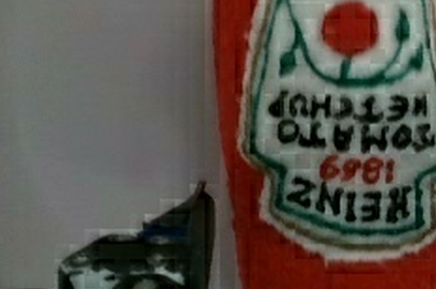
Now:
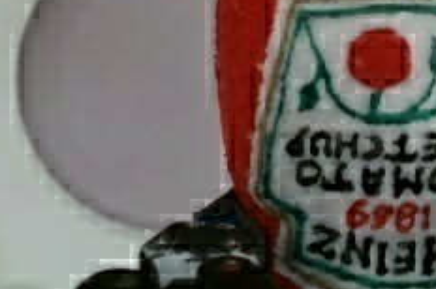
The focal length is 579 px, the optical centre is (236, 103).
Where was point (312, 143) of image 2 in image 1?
moved
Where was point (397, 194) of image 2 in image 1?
moved
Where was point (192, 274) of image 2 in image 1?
on the gripper
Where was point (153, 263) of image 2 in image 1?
on the gripper
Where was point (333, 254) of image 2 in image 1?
moved
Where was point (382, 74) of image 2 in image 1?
moved
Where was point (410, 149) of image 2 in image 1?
moved
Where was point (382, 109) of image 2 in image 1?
moved
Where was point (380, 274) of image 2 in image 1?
moved
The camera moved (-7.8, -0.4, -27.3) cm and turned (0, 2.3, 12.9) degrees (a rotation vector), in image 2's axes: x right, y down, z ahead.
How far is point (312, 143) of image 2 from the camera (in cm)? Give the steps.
Match in image 1: it moved, so can't triangulate
Estimated depth ≈ 12.3 cm
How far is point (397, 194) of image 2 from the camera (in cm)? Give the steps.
Match in image 1: it moved, so can't triangulate
Estimated depth ≈ 12.1 cm
